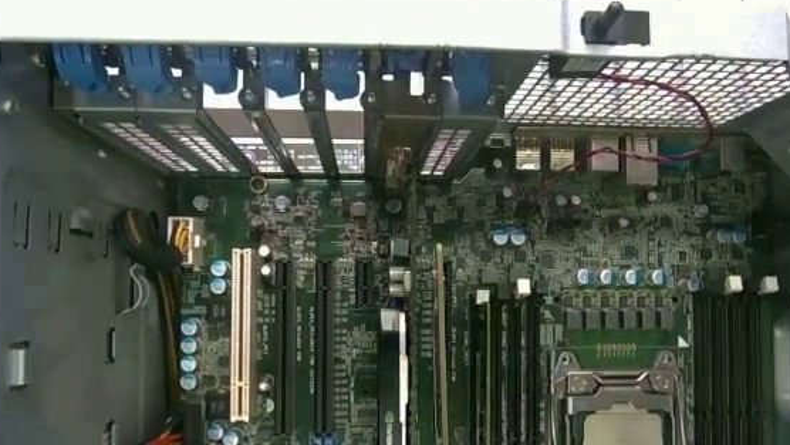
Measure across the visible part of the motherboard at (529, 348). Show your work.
True span ≈ 30.6 cm
Edges: (181, 350), (756, 348)
Apparent span = √((756 − 181)² + (350 − 348)²) = 575 px
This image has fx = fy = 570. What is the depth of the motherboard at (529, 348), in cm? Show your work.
Distance from the camera = focal length × true span ÷ apparent span = 570 × 30.6 ÷ 575 = 30.3 cm
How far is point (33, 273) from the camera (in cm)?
17.6
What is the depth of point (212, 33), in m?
0.145
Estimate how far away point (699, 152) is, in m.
0.305
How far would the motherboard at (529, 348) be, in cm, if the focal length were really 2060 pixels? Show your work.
Distance from the camera = focal length × true span ÷ apparent span = 2060 × 30.6 ÷ 575 = 109.6 cm
